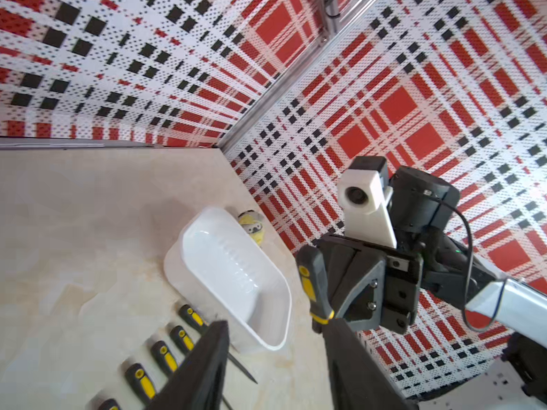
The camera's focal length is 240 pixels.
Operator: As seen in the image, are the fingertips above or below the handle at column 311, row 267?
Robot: below
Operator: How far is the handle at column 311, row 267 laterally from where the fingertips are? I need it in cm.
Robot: right: 2.1 cm
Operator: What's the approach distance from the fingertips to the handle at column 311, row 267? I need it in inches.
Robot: 1.9 in
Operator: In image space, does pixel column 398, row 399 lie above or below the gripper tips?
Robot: below
